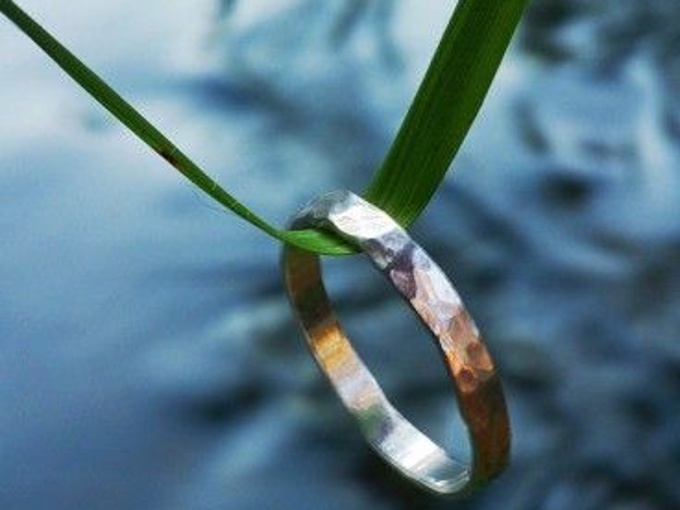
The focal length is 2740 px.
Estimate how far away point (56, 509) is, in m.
0.19
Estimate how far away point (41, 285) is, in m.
0.21
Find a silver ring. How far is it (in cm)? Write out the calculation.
Position in the image: (431, 316)
Opposite edges: (316, 202), (479, 486)
Apparent span = sqrt((479 - 316)^2 + (486 - 202)^2) = 327 px
Physical span ≈ 2.0 cm
Distance from the camera = focal length * physical span / apparent span = 2740 * 2.0 / 327 = 16.8 cm
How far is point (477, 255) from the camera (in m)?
0.21
